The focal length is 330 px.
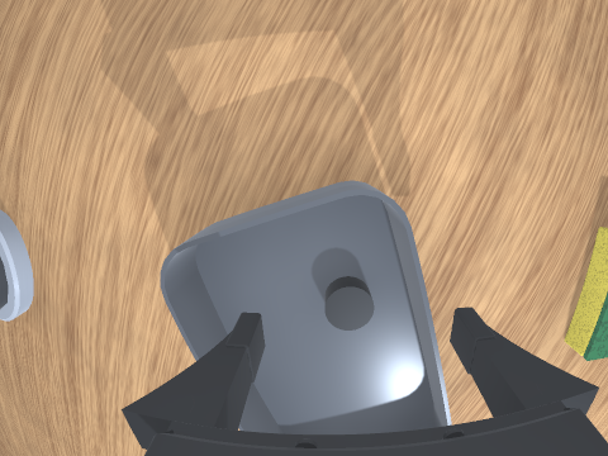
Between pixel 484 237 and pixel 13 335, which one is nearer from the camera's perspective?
pixel 484 237

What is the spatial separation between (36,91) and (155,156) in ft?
0.395

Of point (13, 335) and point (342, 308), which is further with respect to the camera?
point (13, 335)

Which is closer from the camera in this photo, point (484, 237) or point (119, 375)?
point (484, 237)

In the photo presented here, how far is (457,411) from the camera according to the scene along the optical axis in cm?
19.5

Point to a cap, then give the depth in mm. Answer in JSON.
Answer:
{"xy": [348, 303], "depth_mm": 160}

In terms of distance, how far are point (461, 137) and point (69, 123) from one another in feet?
0.778

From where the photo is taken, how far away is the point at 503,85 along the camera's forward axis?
0.480 ft

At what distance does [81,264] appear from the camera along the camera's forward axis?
0.186m

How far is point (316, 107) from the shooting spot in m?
0.157

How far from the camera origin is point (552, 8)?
0.426 feet

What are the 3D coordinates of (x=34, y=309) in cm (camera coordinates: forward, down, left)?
(20.0, 6.5, 22.3)

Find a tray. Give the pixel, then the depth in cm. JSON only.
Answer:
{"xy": [290, 297], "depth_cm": 17.7}

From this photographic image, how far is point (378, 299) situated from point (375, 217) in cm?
4.7

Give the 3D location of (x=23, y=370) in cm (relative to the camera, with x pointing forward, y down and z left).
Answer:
(22.0, 13.8, 28.5)

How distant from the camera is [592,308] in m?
0.154

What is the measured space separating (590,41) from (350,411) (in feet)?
0.998

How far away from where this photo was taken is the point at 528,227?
0.535 ft

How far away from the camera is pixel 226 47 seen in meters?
0.153
